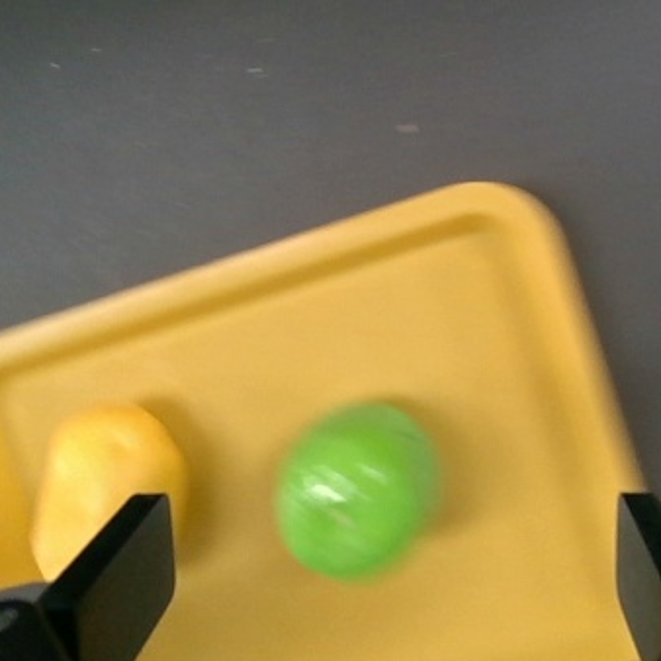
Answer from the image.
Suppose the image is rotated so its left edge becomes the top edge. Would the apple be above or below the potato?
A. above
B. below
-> B
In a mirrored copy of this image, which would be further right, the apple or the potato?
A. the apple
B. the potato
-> B
